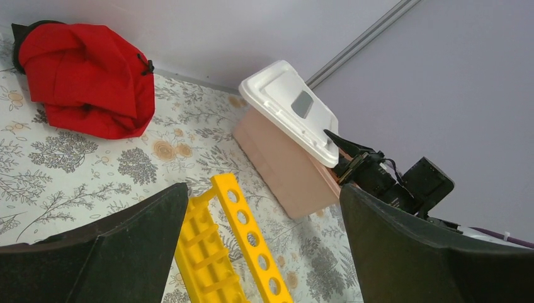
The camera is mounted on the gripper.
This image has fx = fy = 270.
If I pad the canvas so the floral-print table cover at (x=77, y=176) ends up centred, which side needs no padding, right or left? Right
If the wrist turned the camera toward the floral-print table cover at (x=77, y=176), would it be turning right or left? Left
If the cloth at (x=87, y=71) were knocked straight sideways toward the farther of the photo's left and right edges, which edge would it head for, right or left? Right
